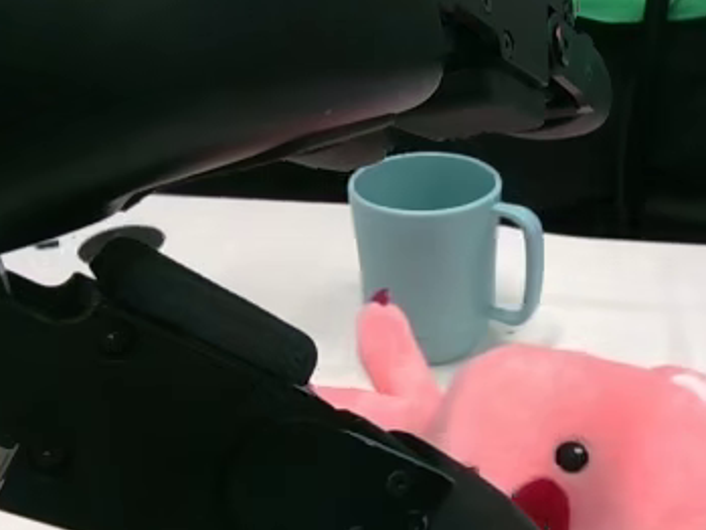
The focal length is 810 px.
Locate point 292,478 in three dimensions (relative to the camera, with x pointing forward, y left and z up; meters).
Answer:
(0.103, 0.008, -0.027)

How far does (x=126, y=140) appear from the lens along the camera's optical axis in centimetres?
6.9

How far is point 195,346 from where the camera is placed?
9.6 cm

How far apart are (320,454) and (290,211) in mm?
531

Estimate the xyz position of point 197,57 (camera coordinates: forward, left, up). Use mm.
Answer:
(69, 13, 17)

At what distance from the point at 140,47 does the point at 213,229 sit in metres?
0.548

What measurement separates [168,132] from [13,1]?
0.015 metres

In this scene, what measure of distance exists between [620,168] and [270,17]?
0.871 metres

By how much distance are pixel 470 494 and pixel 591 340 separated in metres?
0.361

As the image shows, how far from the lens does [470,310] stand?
428 mm

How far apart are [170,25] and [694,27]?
0.840m

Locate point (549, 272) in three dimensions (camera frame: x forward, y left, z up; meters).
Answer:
(0.525, -0.131, -0.005)

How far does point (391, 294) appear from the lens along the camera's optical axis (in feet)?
1.379

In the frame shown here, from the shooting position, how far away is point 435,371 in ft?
1.427

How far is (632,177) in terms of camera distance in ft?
2.896

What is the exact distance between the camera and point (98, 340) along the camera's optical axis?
0.298ft

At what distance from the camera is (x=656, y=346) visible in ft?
1.465

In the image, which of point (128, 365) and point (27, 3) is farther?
point (128, 365)

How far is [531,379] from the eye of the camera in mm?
251
